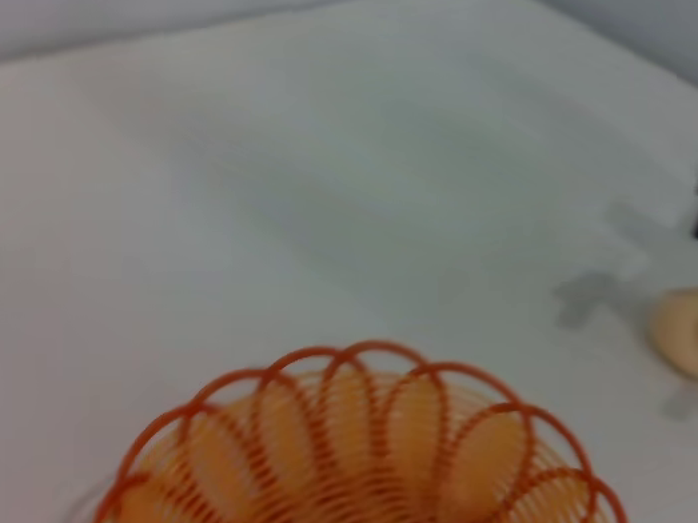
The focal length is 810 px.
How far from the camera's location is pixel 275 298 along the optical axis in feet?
1.11

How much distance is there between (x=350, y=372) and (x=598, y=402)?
0.12 meters

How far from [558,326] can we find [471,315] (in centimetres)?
4.9

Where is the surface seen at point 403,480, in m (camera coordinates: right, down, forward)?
(0.019, 0.075, 0.278)

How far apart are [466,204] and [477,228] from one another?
22 mm

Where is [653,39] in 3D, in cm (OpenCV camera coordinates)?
(29.8, -21.8, 79.7)

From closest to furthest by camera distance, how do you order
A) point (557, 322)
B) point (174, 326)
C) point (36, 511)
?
1. point (36, 511)
2. point (174, 326)
3. point (557, 322)

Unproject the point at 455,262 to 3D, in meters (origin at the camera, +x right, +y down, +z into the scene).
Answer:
(0.053, 0.000, 0.405)

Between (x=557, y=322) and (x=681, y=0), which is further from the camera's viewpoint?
(x=681, y=0)

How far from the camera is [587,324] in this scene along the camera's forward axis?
1.325 feet

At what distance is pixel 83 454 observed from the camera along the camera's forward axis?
0.25m

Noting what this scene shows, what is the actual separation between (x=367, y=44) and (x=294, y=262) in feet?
0.91

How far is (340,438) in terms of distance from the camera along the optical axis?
0.931ft

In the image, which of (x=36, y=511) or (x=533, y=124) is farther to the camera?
(x=533, y=124)

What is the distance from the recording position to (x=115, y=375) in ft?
0.92

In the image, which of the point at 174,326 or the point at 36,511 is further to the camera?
the point at 174,326

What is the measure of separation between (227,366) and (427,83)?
0.33m

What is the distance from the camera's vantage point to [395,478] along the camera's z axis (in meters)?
0.28

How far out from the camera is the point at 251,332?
318 mm

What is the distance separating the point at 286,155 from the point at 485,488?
21.3cm

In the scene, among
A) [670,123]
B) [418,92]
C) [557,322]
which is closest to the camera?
[557,322]

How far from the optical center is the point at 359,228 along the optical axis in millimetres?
399

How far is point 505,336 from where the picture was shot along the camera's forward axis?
37.2cm
